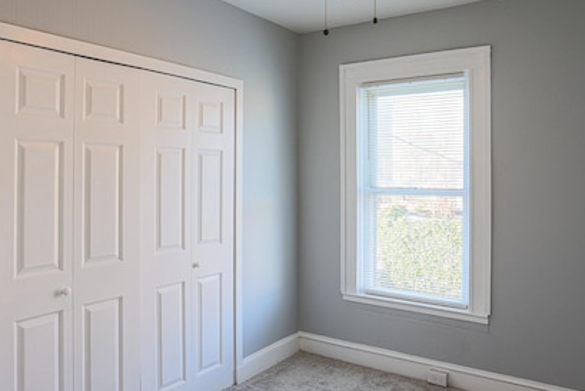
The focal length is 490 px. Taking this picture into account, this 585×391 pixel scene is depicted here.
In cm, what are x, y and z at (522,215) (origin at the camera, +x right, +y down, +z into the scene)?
(150, 13, 316)

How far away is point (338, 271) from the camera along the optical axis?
3.96m

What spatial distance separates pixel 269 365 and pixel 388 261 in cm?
121

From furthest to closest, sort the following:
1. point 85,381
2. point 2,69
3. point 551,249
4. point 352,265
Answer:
point 352,265 > point 551,249 > point 85,381 > point 2,69

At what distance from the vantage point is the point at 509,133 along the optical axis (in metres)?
3.18

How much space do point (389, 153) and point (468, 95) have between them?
71cm

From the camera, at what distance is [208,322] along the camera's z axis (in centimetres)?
331

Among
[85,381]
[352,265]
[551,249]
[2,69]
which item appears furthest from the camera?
[352,265]

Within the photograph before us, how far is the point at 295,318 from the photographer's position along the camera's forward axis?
415cm

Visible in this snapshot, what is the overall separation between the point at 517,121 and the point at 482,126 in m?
0.21

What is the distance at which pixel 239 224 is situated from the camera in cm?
352

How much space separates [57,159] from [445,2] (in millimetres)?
2623

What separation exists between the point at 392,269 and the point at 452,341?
651mm

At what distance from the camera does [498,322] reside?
3267mm

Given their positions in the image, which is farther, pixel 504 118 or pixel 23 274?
pixel 504 118

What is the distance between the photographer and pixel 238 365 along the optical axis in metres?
3.53

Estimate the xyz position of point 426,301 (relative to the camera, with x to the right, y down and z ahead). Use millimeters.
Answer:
(978, 765, 3556)

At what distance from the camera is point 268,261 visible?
385 centimetres

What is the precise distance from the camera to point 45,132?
2351 millimetres

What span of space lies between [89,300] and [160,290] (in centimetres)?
47

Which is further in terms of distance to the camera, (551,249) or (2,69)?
(551,249)

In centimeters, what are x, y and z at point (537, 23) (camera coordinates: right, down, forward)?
(157, -110, 305)

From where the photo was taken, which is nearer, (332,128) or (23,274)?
(23,274)
